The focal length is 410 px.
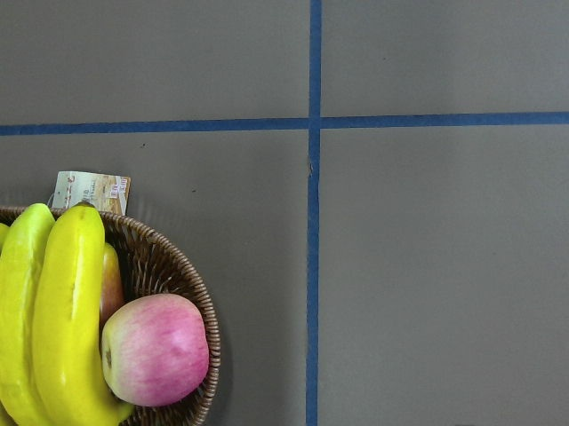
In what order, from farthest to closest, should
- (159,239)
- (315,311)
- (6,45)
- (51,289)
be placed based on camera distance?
(6,45) > (315,311) > (159,239) > (51,289)

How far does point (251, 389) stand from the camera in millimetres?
368

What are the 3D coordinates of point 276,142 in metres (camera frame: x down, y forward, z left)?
(-0.062, 0.368, 0.008)

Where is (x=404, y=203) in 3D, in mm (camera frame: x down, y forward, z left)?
(-7, 353, -102)

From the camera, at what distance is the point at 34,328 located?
0.939 feet

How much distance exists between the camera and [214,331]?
1.069 feet

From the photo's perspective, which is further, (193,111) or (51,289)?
(193,111)

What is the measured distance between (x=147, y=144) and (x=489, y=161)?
0.995ft

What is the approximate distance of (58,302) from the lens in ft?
0.94

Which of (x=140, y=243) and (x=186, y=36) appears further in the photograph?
(x=186, y=36)

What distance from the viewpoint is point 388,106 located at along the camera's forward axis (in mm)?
355

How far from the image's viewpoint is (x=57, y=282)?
0.946ft

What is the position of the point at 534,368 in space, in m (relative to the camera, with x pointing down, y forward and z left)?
(0.130, 0.338, -0.206)

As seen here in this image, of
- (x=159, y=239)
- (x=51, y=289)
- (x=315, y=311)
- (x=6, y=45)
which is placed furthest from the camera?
(x=6, y=45)

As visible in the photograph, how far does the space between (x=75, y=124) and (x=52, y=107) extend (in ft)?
0.10

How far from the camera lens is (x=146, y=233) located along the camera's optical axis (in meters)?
0.34

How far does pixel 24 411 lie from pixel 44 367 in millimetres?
39

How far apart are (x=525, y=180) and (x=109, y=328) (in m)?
0.35

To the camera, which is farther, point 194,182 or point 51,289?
point 194,182

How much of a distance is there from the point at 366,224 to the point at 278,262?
3.32 inches

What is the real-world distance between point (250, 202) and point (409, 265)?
5.88 inches

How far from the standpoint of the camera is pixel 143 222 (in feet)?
1.26

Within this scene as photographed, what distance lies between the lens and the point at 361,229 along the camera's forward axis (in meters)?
0.36
